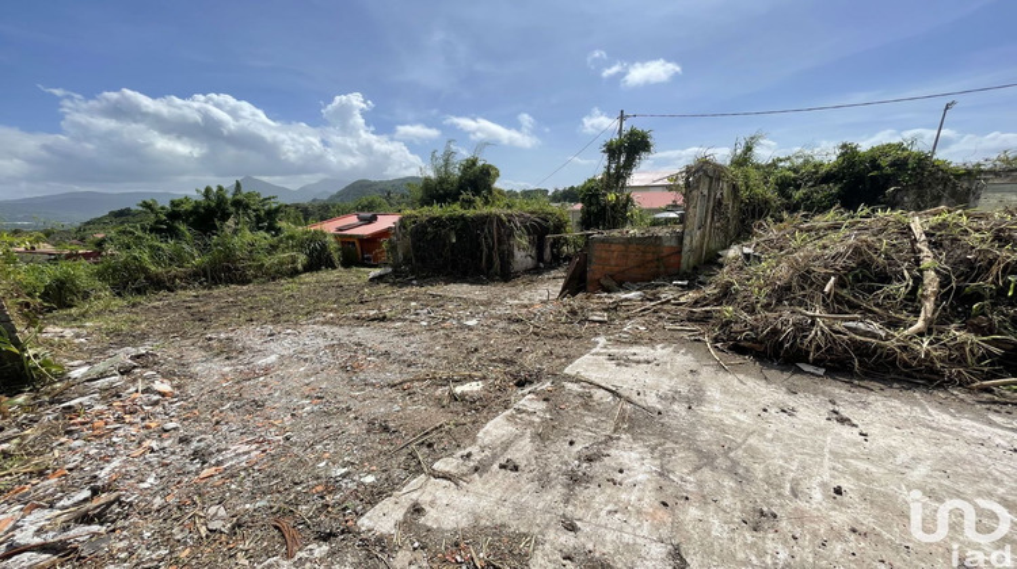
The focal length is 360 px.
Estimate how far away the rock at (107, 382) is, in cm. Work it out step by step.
Opposite edges: (92, 385), (123, 376)
Physical size ~ 29.3 cm
Apparent size = sqrt((123 - 92)**2 + (385 - 376)**2) = 32 px
Distance from the camera = focal length * physical size / apparent size = 360 * 29.3 / 32 = 329.6 cm
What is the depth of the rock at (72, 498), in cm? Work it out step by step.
Opposite edges: (54, 508), (95, 489)
Physical size ~ 23.7 cm
Apparent size = sqrt((95 - 54)**2 + (508 - 489)**2) = 45 px
Distance from the camera = focal length * physical size / apparent size = 360 * 23.7 / 45 = 189.6 cm
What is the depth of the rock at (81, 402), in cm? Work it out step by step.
Opposite edges: (58, 407), (99, 395)
Physical size ~ 34.6 cm
Apparent size = sqrt((99 - 58)**2 + (407 - 395)**2) = 43 px
Distance from the camera = focal length * physical size / apparent size = 360 * 34.6 / 43 = 289.7 cm
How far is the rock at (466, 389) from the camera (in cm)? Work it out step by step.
Opposite edges: (452, 393), (484, 385)
Physical size ~ 27.5 cm
Apparent size = sqrt((484 - 452)**2 + (393 - 385)**2) = 33 px
Distance from the camera = focal length * physical size / apparent size = 360 * 27.5 / 33 = 300.0 cm
